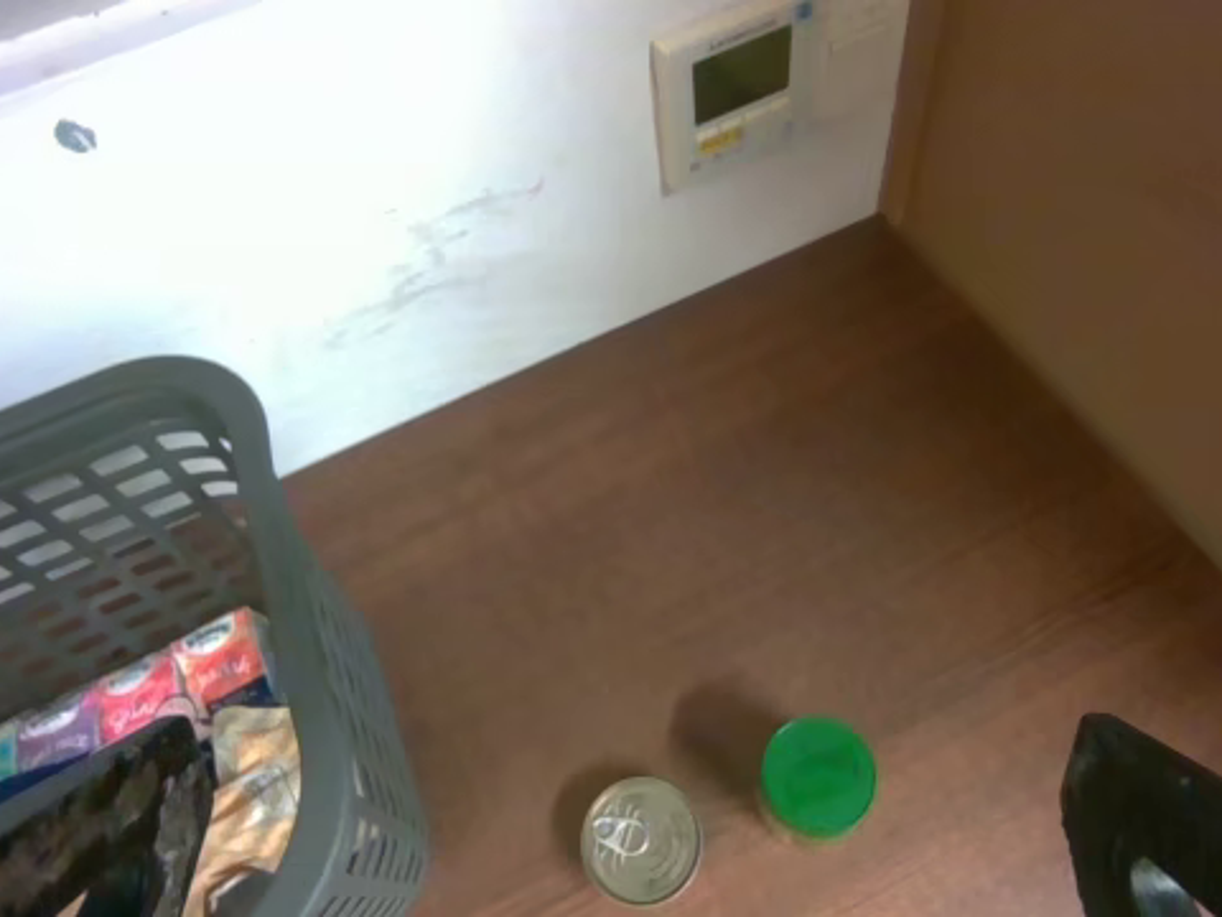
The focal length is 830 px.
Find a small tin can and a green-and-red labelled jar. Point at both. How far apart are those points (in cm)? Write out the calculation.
Small tin can: at (640, 829), depth ≈ 51.8 cm
Green-and-red labelled jar: at (815, 760), depth ≈ 48.0 cm
Gap in the image plane ≈ 11.7 cm
Depth gap = 51.8 - 48.0 = 3.8 cm
Distance = √(gap in the image plane² + depth gap²) = √(11.7² + 3.8²) = 12.3 cm
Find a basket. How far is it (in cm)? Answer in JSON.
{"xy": [70, 531], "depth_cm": 46.5}
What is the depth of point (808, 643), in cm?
60.1
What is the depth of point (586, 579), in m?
0.642
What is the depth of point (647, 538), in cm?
65.4
